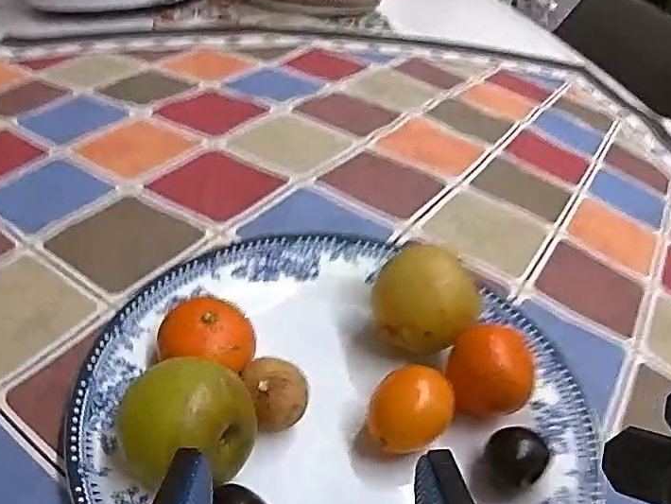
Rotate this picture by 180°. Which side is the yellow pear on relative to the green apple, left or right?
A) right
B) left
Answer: B
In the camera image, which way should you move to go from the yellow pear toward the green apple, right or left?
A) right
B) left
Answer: B
